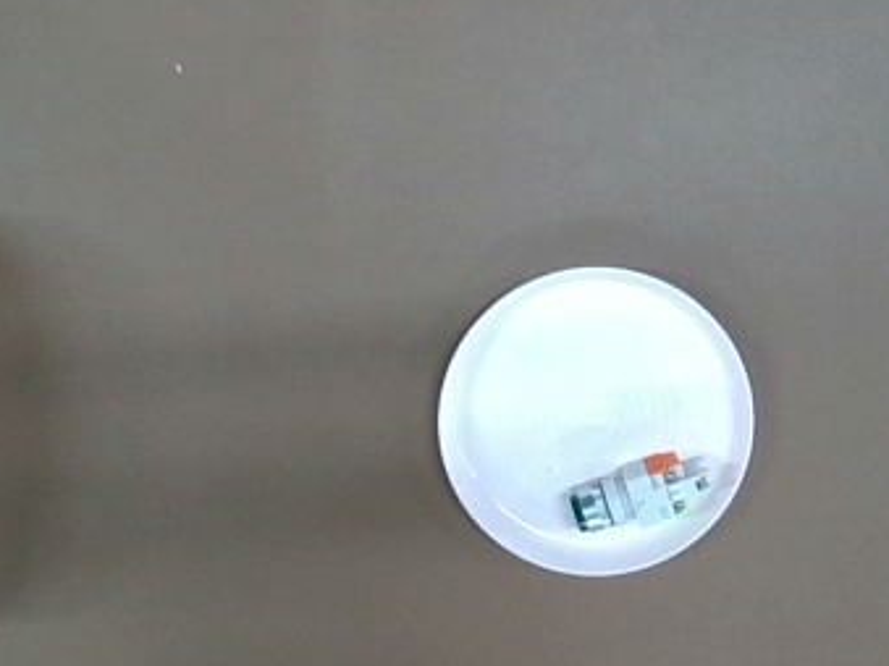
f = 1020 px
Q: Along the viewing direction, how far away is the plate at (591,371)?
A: 60.6 cm
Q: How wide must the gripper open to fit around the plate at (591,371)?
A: 18.6 cm
